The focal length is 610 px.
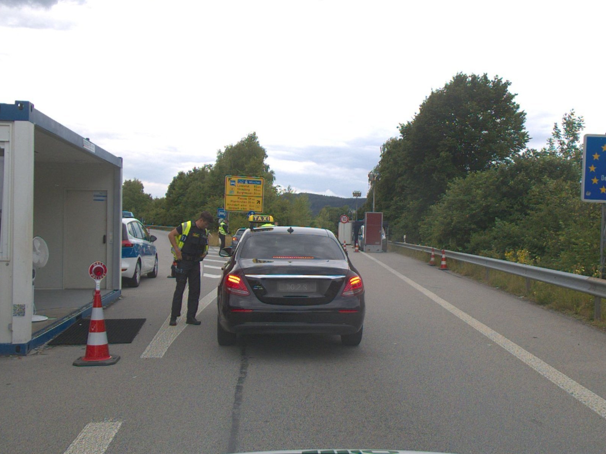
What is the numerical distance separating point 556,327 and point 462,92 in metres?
34.6

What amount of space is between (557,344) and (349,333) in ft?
10.5

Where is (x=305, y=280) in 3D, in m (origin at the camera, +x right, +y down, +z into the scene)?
(0.03, 0.58, 6.96)

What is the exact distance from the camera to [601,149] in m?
14.0

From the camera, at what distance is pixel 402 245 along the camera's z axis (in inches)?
1646

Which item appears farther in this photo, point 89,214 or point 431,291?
point 431,291

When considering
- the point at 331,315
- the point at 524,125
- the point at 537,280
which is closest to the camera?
the point at 331,315

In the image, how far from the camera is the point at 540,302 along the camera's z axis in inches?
520

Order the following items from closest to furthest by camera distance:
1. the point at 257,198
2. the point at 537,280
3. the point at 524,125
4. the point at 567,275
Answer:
the point at 567,275 < the point at 537,280 < the point at 524,125 < the point at 257,198

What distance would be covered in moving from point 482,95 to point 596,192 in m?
29.9

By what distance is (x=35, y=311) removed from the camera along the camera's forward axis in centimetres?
878

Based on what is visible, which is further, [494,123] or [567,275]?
[494,123]

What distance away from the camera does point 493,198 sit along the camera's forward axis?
24860mm

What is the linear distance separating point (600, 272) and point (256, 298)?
9113mm

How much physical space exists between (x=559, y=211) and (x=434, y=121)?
22419mm

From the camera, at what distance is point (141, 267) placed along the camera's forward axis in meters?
15.1

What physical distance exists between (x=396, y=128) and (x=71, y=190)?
34.8m

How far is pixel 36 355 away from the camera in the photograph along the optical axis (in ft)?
23.3

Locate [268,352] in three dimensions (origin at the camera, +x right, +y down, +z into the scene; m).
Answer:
(-0.38, 1.32, 6.78)

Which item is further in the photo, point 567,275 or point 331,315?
point 567,275

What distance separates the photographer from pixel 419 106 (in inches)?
1785

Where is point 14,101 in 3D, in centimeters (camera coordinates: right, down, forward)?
(-324, -135, 693)

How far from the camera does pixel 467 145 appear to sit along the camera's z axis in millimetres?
41112
